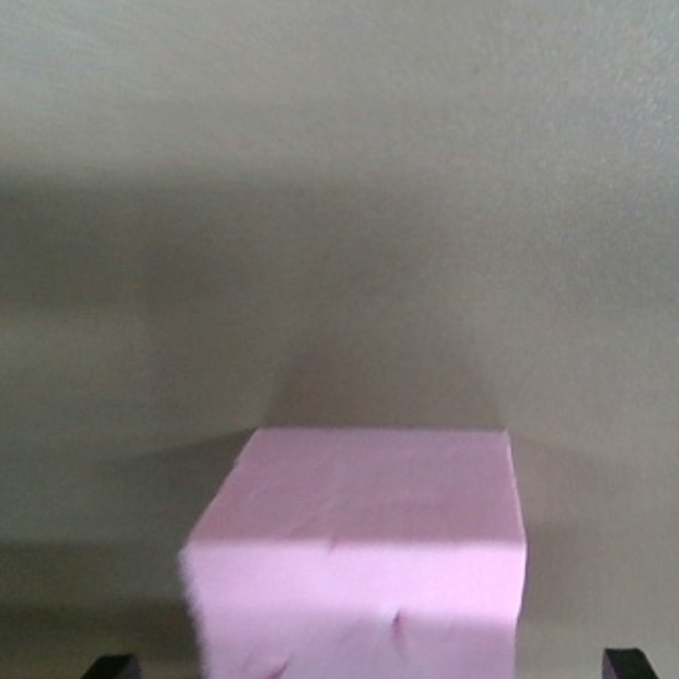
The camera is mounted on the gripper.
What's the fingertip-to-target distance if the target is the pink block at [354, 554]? 1.7 in
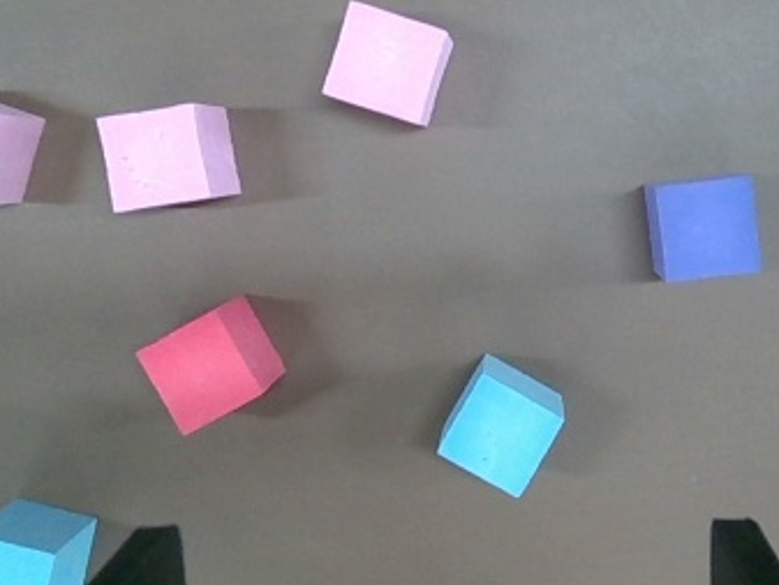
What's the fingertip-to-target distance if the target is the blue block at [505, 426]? 15.8 in
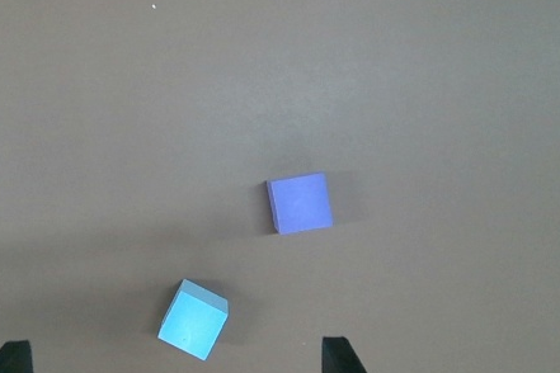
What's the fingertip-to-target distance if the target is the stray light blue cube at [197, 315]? 15.6 in
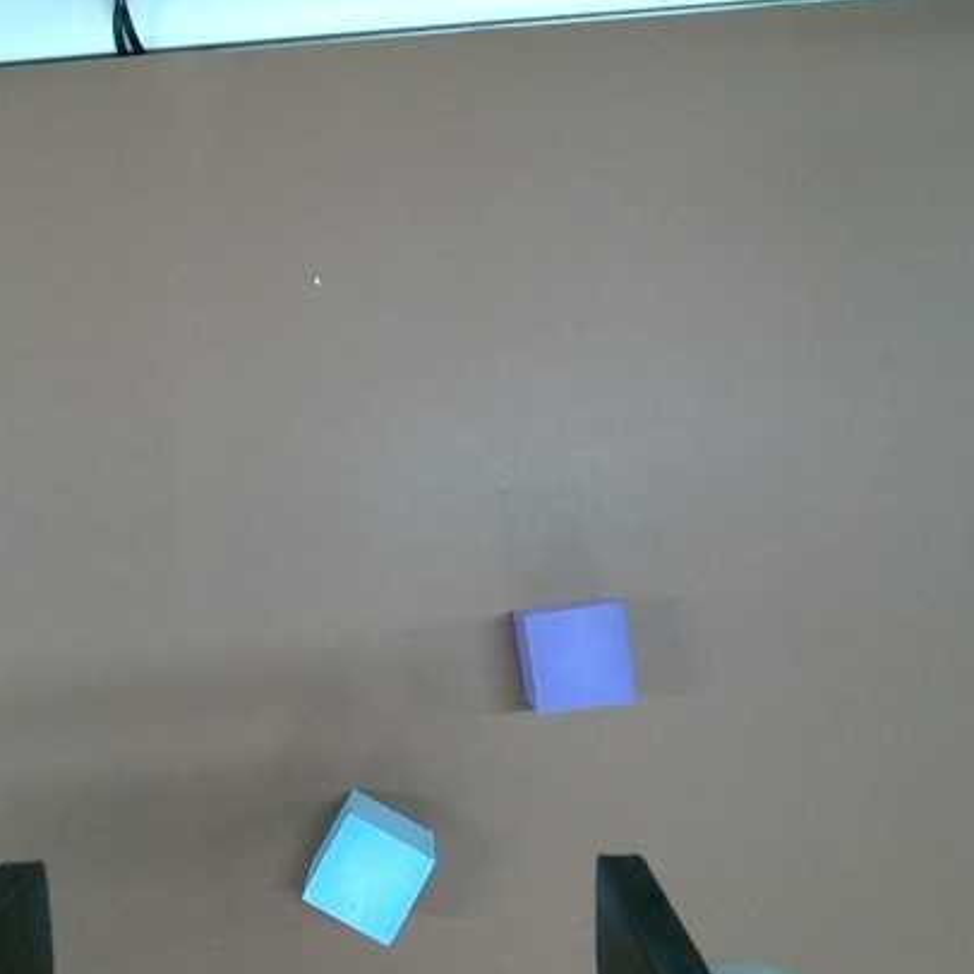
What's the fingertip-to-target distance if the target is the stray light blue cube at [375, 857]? 16.1 in
